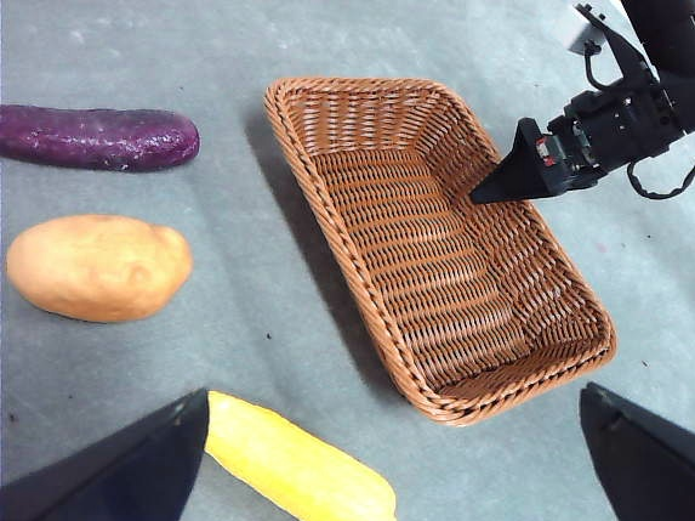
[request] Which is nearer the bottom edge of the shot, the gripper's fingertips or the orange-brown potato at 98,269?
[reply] the gripper's fingertips
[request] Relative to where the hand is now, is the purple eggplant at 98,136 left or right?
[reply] left
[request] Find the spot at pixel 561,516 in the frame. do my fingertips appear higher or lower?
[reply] higher
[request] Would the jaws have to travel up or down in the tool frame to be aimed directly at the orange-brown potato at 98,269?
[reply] down
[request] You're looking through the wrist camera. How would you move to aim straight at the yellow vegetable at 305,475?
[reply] left by 50mm and down by 124mm
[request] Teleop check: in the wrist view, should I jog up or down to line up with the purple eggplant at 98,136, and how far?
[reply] up by 39mm
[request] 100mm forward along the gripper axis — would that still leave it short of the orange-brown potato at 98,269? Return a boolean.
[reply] true
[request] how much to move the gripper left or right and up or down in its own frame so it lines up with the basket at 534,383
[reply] right by 89mm and down by 113mm
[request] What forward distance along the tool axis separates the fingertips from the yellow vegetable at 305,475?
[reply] about 137mm
